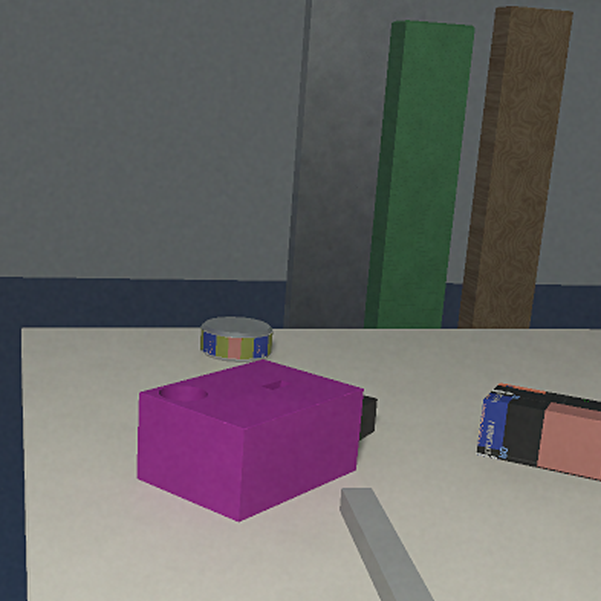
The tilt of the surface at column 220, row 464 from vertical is 0 degrees.
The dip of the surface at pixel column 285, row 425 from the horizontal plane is 89 degrees.
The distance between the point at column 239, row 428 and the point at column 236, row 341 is 425 mm.
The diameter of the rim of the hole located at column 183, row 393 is 39 mm.
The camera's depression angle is 13 degrees.
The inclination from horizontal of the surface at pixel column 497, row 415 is 90 degrees.
